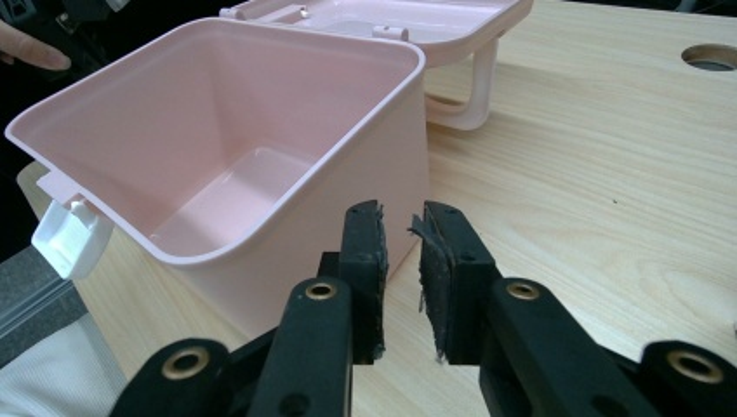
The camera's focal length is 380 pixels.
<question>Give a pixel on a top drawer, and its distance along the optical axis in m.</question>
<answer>I can't answer that: there isn't a top drawer in the photo.</answer>
